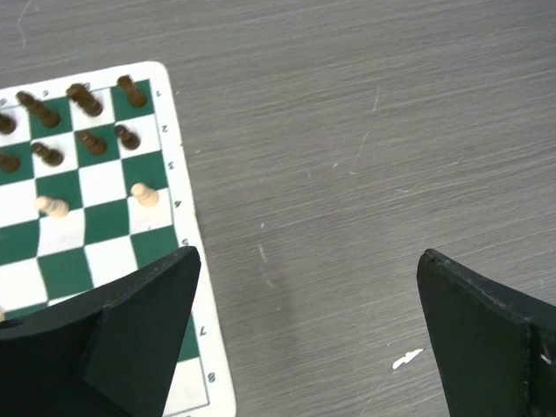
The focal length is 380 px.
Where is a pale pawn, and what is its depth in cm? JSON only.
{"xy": [145, 194], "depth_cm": 31.4}
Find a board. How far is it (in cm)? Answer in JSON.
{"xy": [29, 258], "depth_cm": 30.6}
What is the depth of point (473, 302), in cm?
9.7
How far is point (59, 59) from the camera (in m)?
0.36
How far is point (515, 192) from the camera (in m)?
0.36
